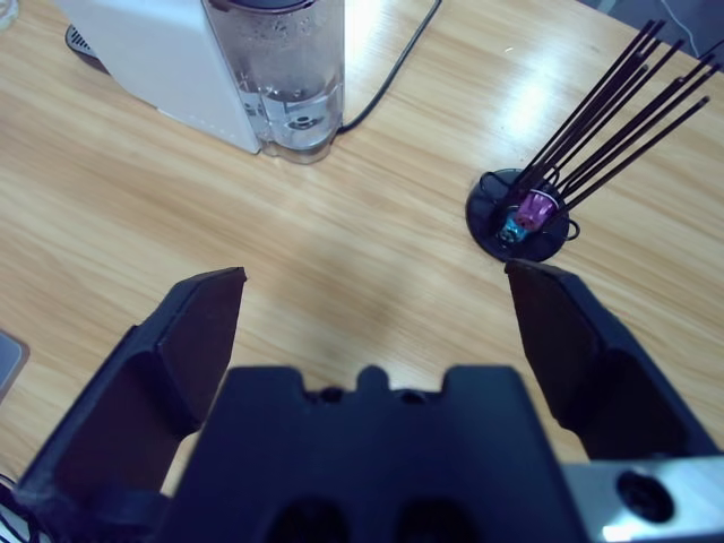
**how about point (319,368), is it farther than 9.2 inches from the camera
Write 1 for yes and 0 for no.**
1

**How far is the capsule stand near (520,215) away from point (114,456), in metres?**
0.311 metres

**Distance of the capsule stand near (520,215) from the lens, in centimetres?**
29.7 centimetres

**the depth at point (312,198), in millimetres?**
357 millimetres

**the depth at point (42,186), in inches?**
13.4 inches

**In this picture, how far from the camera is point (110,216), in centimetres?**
33.7 centimetres

